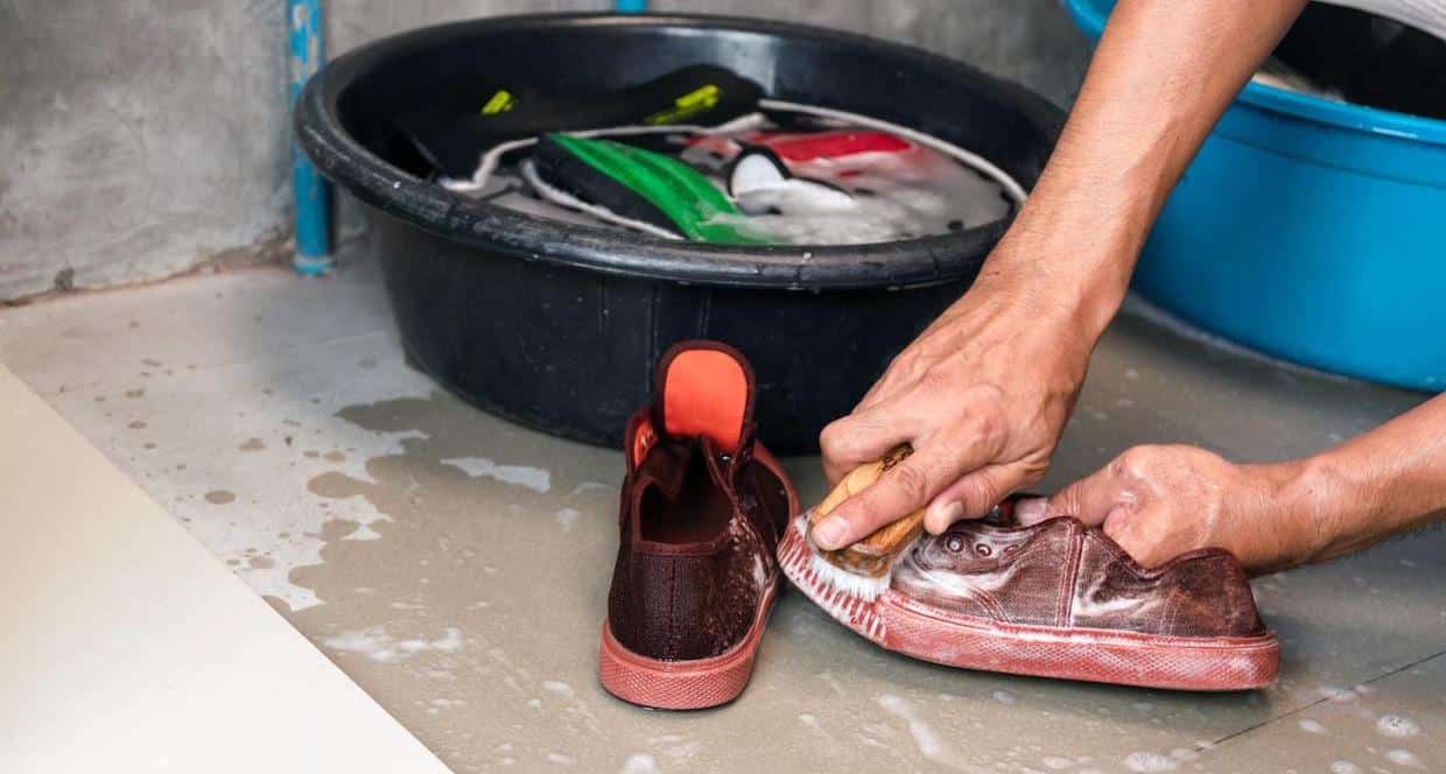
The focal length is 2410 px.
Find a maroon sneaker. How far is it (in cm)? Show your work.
Pixel: (1055, 605)
Edges: (787, 575), (1272, 635)
Size in the image = √((1272 - 787)² + (635 - 575)²) = 489 px
Real size ≈ 27.9 cm
Distance = focal length · real size / size in the image = 2410 · 27.9 / 489 = 137.5 cm
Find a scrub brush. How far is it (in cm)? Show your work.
Pixel: (849, 563)
Edges: (830, 613), (896, 448)
Size in the image = √((896 - 830)² + (613 - 448)²) = 178 px
Real size ≈ 10.3 cm
Distance = focal length · real size / size in the image = 2410 · 10.3 / 178 = 139.5 cm
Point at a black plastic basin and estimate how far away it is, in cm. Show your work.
Pixel: (643, 288)
Edges: (324, 173), (1001, 224)
Size in the image = √((1001 - 324)² + (224 - 173)²) = 679 px
Real size ≈ 44.5 cm
Distance = focal length · real size / size in the image = 2410 · 44.5 / 679 = 157.9 cm
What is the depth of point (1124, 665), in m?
1.37
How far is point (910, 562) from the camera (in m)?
1.39
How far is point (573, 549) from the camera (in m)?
1.50
